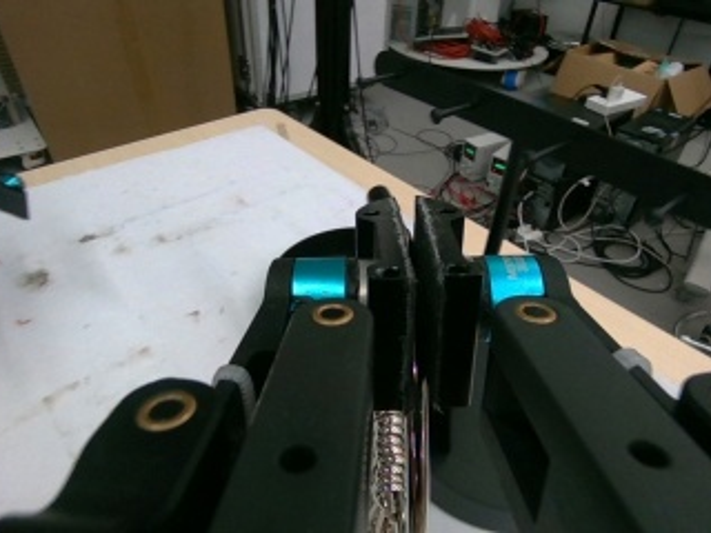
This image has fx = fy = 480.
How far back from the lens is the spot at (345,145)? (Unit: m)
1.550m.
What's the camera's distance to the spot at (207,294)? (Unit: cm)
42.9cm.
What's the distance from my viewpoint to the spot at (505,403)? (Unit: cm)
7.5cm.
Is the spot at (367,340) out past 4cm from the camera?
Yep.
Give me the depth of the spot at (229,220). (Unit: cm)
51.6cm.
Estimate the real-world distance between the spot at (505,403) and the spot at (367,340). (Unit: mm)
25mm.
